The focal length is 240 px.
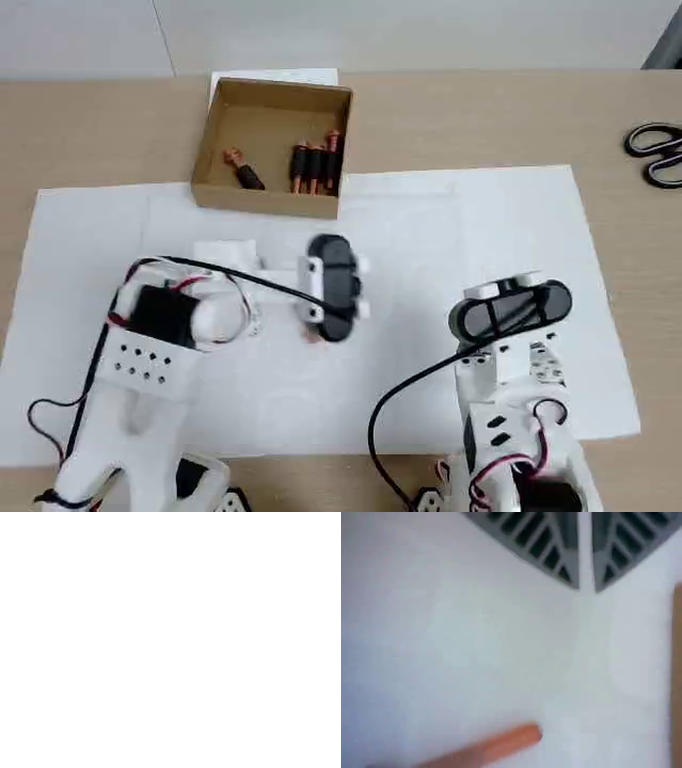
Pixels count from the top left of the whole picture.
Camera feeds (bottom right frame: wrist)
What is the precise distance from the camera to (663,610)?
0.596 feet

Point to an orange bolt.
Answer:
(501,744)
